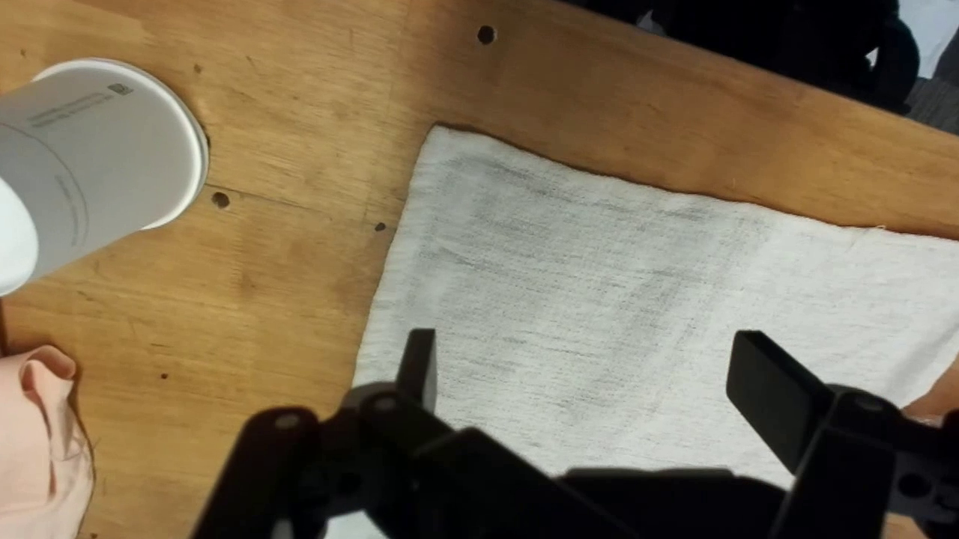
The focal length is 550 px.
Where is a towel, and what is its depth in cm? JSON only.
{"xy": [599, 247], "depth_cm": 33.7}
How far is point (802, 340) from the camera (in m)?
0.38
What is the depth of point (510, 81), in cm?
29.2
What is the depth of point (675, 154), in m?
0.32
